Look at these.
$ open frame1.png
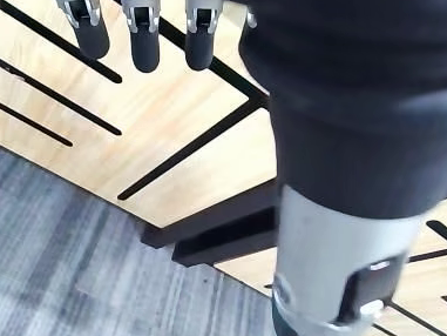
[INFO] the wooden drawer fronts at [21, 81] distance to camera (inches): 21.6
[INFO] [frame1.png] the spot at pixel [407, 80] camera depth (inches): 2.1
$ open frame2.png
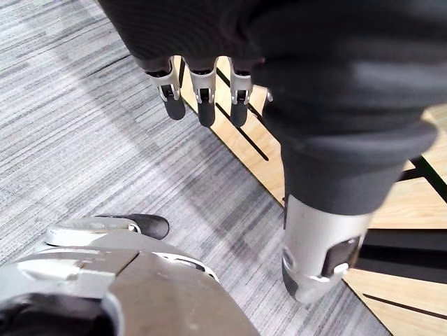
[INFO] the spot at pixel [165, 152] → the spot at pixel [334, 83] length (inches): 25.9
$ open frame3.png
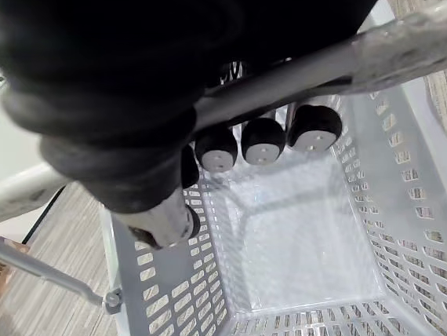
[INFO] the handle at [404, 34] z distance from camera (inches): 2.5
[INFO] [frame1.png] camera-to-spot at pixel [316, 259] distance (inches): 3.7
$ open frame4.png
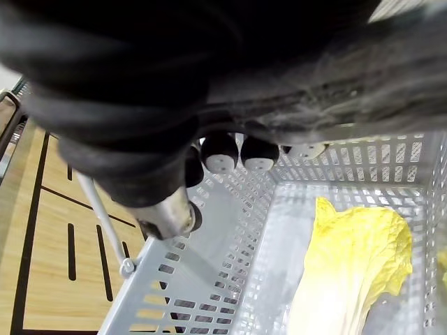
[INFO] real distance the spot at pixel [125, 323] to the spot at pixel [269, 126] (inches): 7.0
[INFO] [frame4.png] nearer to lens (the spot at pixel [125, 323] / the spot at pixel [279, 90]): spot at pixel [279, 90]
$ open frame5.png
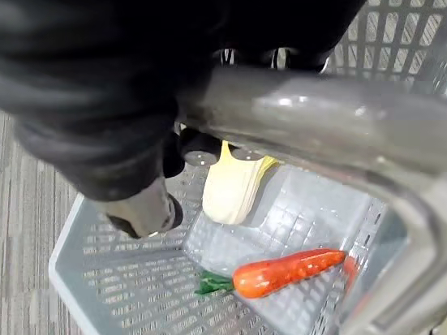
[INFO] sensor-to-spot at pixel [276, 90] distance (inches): 2.4
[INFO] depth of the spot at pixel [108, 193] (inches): 2.7
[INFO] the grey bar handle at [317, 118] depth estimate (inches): 2.3
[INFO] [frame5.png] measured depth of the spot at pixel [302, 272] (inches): 11.6
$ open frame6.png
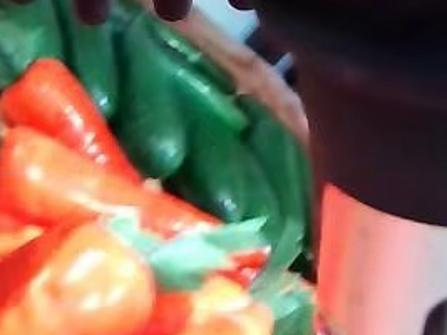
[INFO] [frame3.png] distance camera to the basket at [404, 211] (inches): 7.4
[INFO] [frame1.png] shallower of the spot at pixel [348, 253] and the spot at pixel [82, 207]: spot at pixel [348, 253]
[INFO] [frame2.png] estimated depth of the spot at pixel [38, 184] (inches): 21.7
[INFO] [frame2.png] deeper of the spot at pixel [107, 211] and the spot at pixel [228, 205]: spot at pixel [228, 205]
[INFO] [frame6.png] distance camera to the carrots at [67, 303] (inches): 3.6
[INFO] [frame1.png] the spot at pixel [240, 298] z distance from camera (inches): 37.4
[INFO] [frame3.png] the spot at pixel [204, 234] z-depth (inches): 13.6
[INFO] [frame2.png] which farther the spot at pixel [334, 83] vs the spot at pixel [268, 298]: spot at pixel [268, 298]
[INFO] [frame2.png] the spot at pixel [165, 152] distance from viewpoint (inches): 26.1
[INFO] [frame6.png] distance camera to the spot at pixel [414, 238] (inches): 2.9
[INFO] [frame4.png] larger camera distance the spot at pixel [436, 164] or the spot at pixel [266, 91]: spot at pixel [436, 164]
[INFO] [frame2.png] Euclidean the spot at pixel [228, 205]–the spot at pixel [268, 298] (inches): 12.4
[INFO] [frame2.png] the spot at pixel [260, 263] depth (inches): 26.6
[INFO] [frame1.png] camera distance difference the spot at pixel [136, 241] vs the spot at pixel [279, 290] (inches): 28.5
